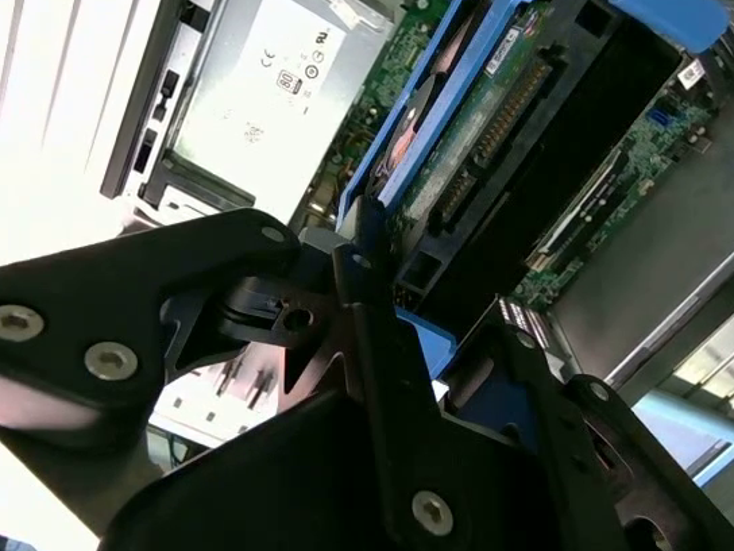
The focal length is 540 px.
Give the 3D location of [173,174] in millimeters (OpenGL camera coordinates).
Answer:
(-108, 56, -299)

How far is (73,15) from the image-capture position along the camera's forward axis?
0.415 metres

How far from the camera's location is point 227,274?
0.328 ft

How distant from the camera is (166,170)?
29.8cm

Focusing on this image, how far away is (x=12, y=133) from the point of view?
1.513 feet

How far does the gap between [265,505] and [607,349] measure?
367 millimetres

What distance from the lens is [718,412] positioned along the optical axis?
1.830ft

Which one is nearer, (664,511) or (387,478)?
(387,478)

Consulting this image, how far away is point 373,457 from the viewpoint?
0.070 m

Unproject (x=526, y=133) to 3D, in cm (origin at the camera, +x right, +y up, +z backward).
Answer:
(3.9, 3.4, -12.9)

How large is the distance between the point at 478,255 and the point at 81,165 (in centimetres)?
44.4

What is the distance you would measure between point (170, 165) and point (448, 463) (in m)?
0.271

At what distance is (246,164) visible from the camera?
0.303 metres

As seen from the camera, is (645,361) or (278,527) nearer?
(278,527)

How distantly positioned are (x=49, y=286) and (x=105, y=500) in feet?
0.100

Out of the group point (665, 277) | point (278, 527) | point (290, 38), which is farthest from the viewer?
point (665, 277)

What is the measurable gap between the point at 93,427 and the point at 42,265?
0.089ft

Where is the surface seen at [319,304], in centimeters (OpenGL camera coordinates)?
(-1.0, -0.6, -11.3)

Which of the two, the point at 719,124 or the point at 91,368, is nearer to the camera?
the point at 91,368

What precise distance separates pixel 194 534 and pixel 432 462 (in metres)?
0.032

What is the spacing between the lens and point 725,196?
36.0 cm

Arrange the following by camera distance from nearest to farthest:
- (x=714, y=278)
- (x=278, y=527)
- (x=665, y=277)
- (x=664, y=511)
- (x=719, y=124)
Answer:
(x=278, y=527), (x=664, y=511), (x=714, y=278), (x=665, y=277), (x=719, y=124)

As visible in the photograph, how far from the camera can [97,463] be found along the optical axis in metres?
0.068
